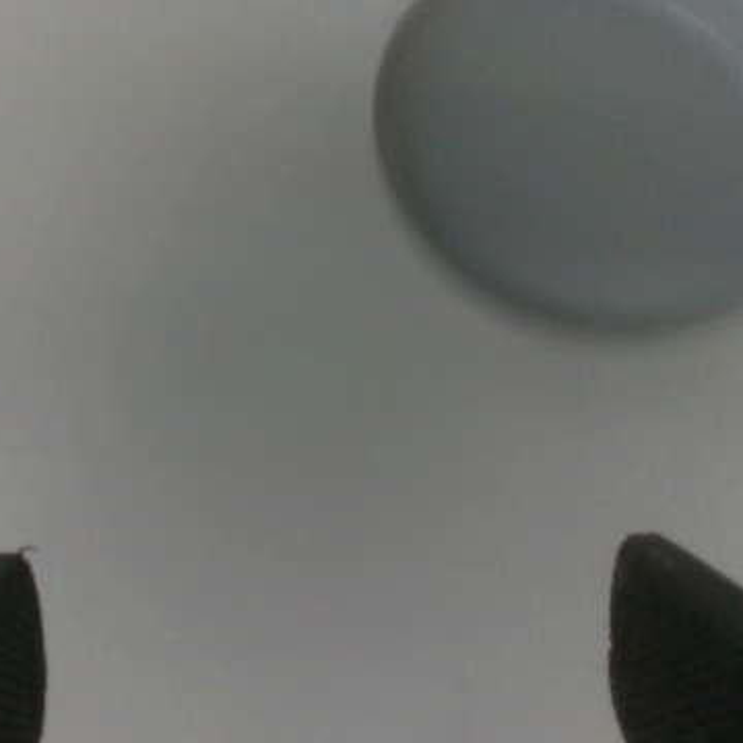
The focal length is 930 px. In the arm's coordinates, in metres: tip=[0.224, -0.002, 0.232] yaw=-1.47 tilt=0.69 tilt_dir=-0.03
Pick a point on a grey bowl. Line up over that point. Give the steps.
Grey bowl: pixel (597, 153)
Spot straight below the gripper: (253, 659)
Gap right in the image ≈ 0.150 m
Gap up in the image ≈ 0.206 m
Image right, in the arm's axes = (cos(yaw), sin(yaw)) = (cos(-1.47), sin(-1.47)) = (0.101, -0.995)
Image up, in the arm's axes = (-sin(yaw), cos(yaw)) = (0.995, 0.101)
Move = gap right * image right + gap up * image up = 0.150 * (0.101, -0.995) + 0.206 * (0.995, 0.101) = (0.220, -0.128) m
Target = tip + move = (0.224, -0.002) + (0.220, -0.128) = (0.444, -0.130) m
Length of the move = sqrt(0.220^2 + (-0.128)^2) = 0.255 m
Lined up already (within 0.02 m)? 0.255 >= 0.02, so no
